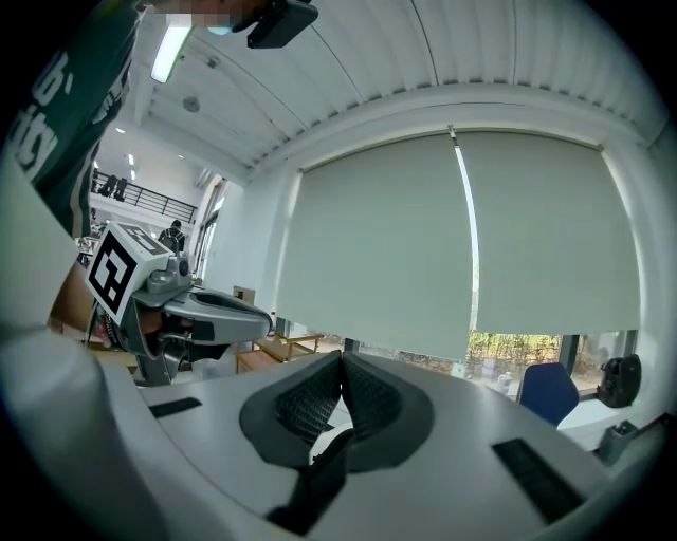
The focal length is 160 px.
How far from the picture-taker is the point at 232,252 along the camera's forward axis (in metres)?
2.28

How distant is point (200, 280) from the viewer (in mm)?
3003

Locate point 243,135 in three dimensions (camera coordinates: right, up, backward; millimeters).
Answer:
(-1420, 2014, -1699)

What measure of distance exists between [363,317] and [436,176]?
1.35 metres

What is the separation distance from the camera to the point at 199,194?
14.215 feet

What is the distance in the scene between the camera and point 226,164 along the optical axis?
2078 mm

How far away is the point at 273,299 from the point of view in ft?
5.95

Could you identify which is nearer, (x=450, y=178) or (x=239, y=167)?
(x=450, y=178)

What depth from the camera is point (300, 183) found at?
2.01 metres

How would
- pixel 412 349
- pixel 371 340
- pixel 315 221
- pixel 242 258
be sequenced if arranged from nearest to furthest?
1. pixel 412 349
2. pixel 371 340
3. pixel 315 221
4. pixel 242 258

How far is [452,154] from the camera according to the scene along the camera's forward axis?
1061 millimetres

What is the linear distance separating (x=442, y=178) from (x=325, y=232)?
121.0cm

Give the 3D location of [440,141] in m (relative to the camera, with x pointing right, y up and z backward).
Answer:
(0.969, 1.270, -1.124)

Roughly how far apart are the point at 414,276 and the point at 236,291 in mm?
1987

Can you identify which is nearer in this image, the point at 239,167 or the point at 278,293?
the point at 278,293

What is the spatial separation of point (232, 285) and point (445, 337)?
258.3cm

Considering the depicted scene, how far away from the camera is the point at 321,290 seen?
59.71 inches

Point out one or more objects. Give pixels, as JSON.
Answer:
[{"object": "black strap", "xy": [316, 474]}]
